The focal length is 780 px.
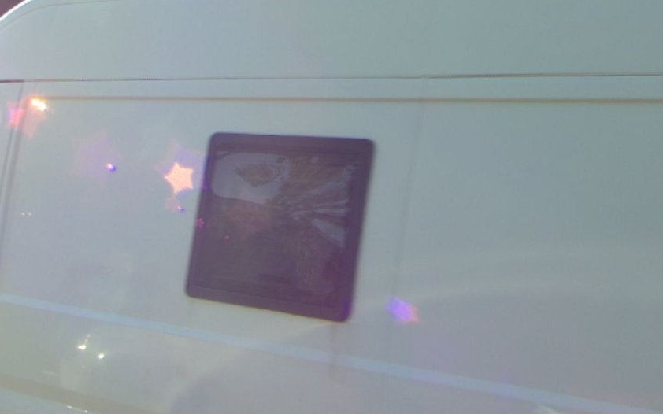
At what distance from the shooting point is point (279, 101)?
229 cm

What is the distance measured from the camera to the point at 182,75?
243 cm

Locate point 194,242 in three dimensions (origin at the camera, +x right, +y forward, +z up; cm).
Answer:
(-41, 229, -10)

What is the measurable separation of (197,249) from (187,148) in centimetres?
32

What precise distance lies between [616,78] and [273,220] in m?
0.96

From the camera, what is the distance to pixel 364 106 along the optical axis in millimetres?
2182

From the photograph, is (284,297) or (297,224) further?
(297,224)

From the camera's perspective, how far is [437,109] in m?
2.11

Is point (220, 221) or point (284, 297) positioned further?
point (220, 221)

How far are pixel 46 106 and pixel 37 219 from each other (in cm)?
38

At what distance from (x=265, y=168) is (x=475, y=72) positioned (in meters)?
0.65

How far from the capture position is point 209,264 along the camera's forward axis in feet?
7.39

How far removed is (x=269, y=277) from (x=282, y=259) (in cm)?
7

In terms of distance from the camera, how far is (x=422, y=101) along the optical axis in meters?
2.11

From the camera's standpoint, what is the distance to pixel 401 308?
6.69 ft

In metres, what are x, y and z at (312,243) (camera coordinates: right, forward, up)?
(-0.06, 2.18, -0.10)

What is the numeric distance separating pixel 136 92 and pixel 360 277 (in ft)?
3.25

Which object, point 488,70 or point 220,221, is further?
point 220,221

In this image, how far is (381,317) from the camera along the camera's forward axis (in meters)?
2.06

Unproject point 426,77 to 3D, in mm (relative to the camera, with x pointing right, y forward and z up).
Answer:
(244, 2103, 324)

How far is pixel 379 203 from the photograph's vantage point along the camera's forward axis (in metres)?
2.11
